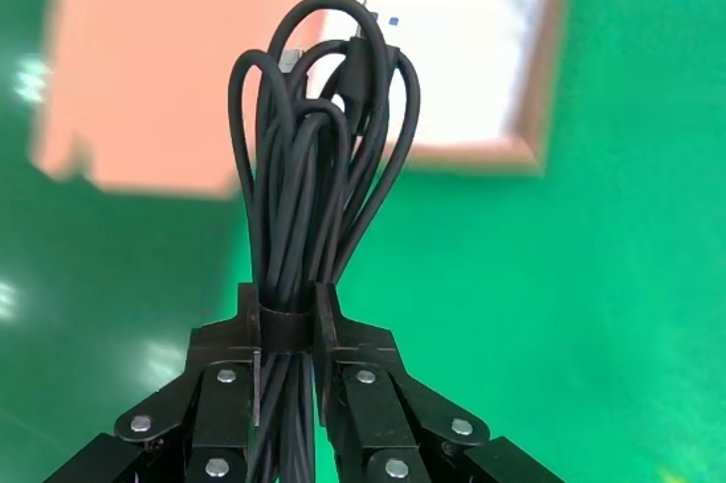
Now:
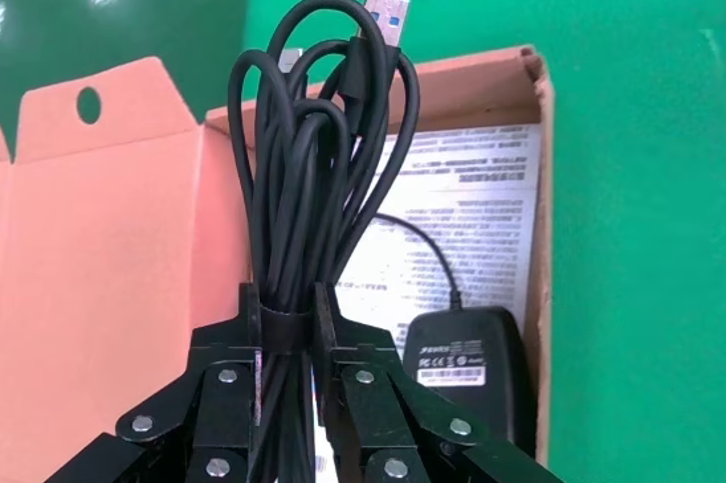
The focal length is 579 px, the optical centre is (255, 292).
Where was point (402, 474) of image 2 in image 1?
on the gripper
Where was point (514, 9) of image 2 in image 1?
out of view
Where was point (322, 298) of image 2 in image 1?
on the gripper
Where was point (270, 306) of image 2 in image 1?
on the gripper
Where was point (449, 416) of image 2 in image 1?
on the gripper
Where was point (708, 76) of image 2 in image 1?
out of view
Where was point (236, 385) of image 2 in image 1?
on the gripper
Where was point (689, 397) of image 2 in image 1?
out of view
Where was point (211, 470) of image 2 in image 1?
on the gripper
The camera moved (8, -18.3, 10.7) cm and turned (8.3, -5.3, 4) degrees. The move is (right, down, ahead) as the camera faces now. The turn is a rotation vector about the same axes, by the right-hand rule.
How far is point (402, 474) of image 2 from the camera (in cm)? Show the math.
Match in image 1: it moves with the camera, so can't triangulate
Depth ≈ 9.2 cm
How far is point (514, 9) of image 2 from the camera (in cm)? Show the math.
Match in image 1: out of view, so can't triangulate
Depth ≈ 27.3 cm
